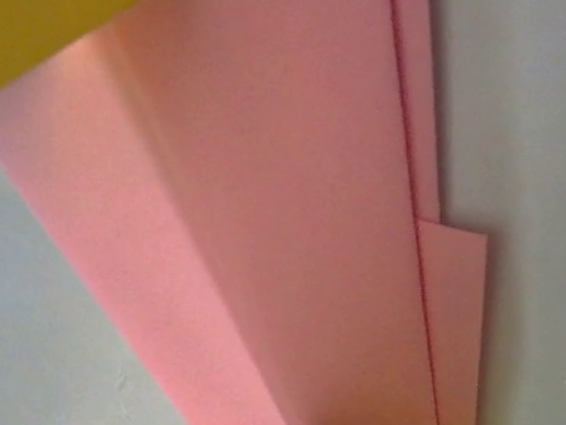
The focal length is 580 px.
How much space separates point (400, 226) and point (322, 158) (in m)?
0.012

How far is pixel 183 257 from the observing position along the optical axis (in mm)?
94

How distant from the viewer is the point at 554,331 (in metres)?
0.057

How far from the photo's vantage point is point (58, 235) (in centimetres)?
12.1

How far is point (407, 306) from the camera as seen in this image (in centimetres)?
6.7

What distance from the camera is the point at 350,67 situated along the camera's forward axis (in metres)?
0.062

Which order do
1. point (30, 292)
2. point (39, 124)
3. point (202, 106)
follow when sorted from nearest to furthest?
point (202, 106)
point (39, 124)
point (30, 292)

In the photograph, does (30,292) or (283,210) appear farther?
(30,292)

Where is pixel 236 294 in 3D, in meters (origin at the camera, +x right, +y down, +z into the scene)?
(-0.007, 0.012, 0.088)

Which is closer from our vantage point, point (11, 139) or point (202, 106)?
point (202, 106)

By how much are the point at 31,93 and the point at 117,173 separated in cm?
2.4

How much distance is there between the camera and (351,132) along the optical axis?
64 millimetres

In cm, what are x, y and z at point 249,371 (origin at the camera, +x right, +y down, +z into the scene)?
(-0.5, 2.6, 9.3)

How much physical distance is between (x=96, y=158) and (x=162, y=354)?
3.8cm

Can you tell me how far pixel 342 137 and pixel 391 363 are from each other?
0.029m

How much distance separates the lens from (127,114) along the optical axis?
9.1 cm

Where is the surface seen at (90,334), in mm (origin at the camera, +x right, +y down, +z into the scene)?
(-42, 27, 128)

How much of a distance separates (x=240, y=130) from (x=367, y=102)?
0.065 ft

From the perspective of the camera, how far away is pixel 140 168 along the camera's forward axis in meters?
0.094

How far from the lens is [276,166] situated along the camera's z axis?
73 mm

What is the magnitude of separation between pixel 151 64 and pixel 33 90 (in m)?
0.035

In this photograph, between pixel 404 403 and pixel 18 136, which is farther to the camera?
pixel 18 136

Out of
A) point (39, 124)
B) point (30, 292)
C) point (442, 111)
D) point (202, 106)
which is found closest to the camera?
point (442, 111)
